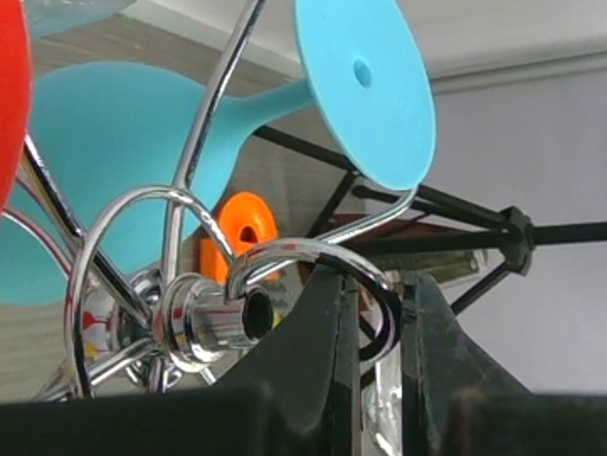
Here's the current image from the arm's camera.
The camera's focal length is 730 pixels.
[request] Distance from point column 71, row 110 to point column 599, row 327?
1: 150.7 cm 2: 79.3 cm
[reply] 2
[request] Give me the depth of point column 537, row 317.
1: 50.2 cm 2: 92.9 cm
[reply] 2
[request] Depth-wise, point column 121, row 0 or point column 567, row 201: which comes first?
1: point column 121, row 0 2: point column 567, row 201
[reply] 1
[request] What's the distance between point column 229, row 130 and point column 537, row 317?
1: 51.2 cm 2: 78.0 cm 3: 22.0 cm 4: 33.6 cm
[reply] 2
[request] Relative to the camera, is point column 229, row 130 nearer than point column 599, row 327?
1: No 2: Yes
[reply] 2
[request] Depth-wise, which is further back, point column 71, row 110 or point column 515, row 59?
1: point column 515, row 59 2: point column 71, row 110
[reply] 1
